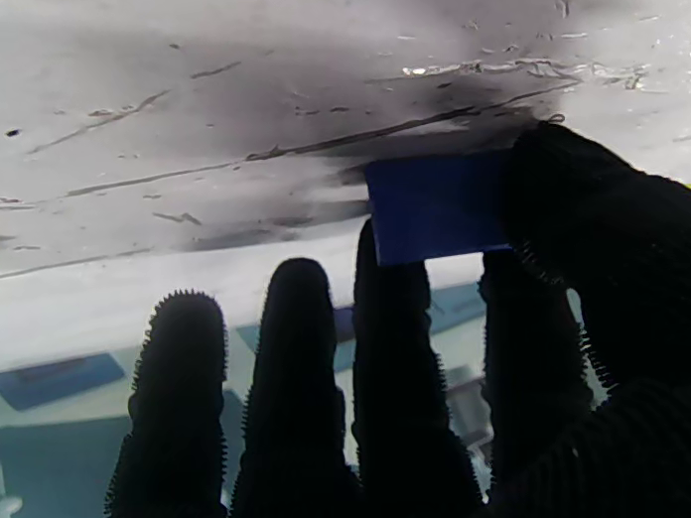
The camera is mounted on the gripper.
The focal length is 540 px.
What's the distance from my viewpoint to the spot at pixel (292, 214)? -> The camera depth at the spot at pixel (292, 214) is 127 mm.
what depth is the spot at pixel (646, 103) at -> In this image, the depth of the spot at pixel (646, 103) is roughly 94 mm.
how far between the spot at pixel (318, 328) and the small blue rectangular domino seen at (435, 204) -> The actual distance between the spot at pixel (318, 328) and the small blue rectangular domino seen at (435, 204) is close to 42 mm.
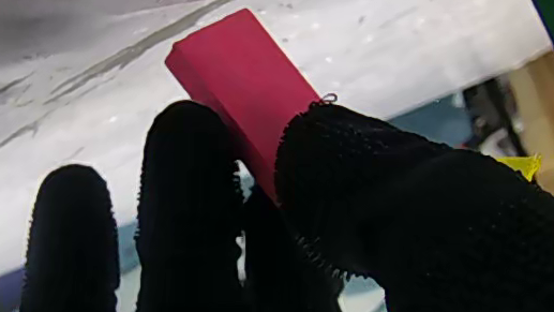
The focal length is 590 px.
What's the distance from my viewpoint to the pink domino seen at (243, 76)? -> The camera depth at the pink domino seen at (243, 76) is 116 mm.
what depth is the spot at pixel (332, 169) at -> In this image, the depth of the spot at pixel (332, 169) is roughly 86 mm.
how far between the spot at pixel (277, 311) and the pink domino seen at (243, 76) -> The actual distance between the spot at pixel (277, 311) and the pink domino seen at (243, 76) is close to 48 mm.
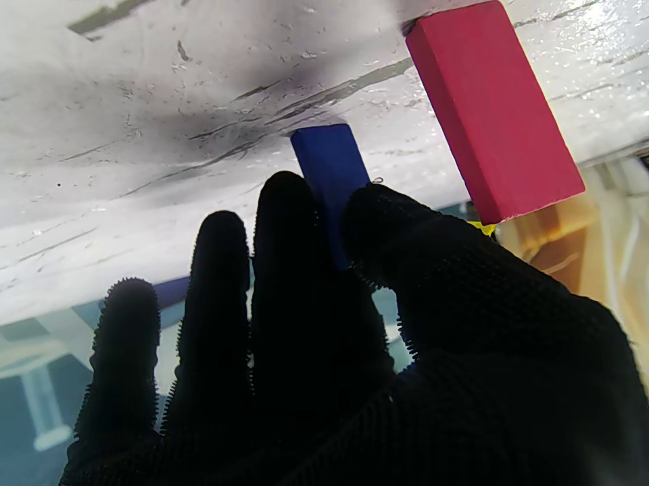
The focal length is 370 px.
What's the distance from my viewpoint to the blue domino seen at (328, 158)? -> The camera depth at the blue domino seen at (328, 158) is 105 mm.
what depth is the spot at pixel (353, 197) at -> In this image, the depth of the spot at pixel (353, 197) is roughly 93 mm.
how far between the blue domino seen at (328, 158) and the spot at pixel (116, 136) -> The actual distance between the blue domino seen at (328, 158) and the spot at pixel (116, 136) is close to 54 mm.
